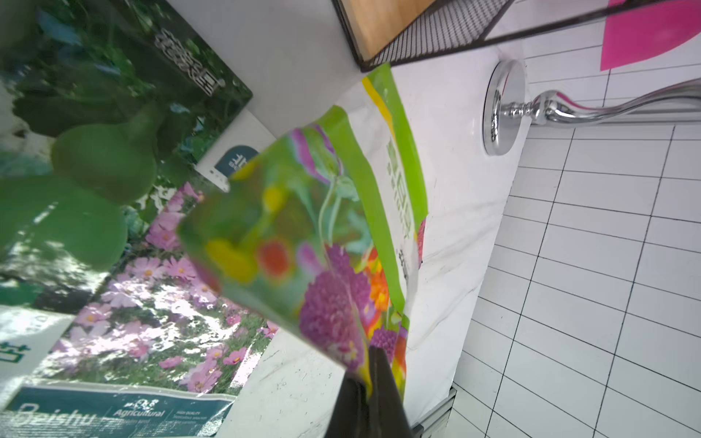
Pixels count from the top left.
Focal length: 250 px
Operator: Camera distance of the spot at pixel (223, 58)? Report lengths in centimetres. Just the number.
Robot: 14.4
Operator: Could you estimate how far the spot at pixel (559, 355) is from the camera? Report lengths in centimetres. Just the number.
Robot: 58.2
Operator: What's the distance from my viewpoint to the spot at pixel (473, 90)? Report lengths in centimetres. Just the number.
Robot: 43.3
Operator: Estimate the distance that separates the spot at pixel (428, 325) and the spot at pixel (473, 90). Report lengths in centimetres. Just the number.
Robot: 41.4
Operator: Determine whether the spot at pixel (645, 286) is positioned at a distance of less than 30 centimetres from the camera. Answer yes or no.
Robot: No
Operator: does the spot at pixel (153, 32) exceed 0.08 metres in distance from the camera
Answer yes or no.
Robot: Yes
